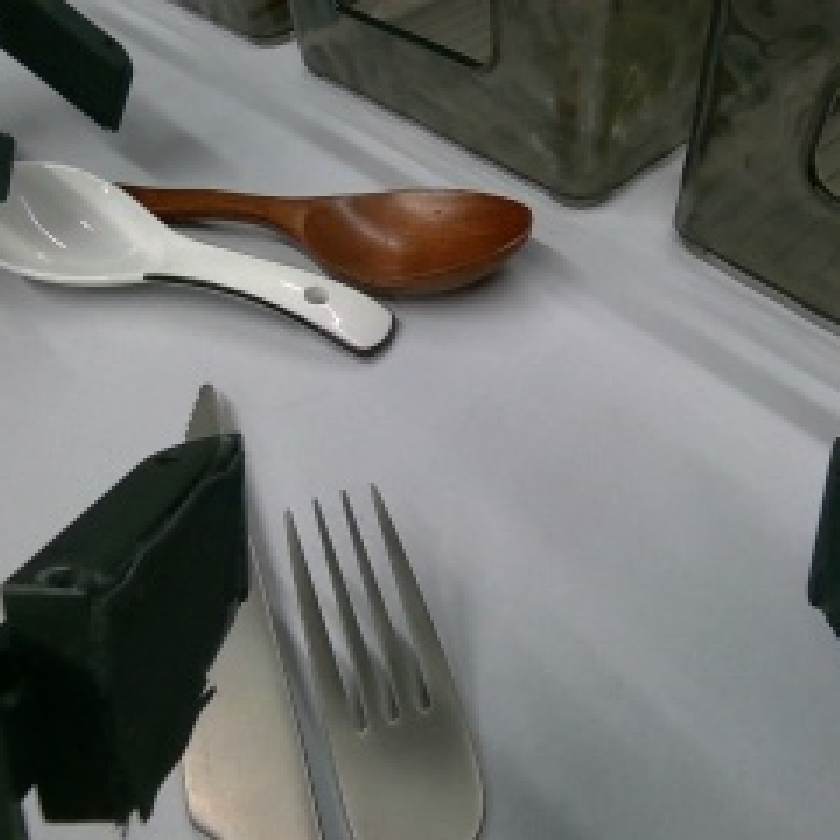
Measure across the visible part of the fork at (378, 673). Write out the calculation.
Real size ≈ 2.4 cm
Edges: (313, 691), (441, 657)
Size in the image = sqrt((441 - 313)^2 + (691 - 657)^2) = 132 px
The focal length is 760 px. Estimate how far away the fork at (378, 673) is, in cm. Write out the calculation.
Depth = focal length * real size / size in the image = 760 * 2.4 / 132 = 13.8 cm
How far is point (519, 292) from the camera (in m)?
0.201
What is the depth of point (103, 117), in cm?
22.9
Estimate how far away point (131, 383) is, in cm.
19.3
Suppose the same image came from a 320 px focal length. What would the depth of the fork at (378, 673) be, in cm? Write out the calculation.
Depth = focal length * real size / size in the image = 320 * 2.4 / 132 = 5.8 cm
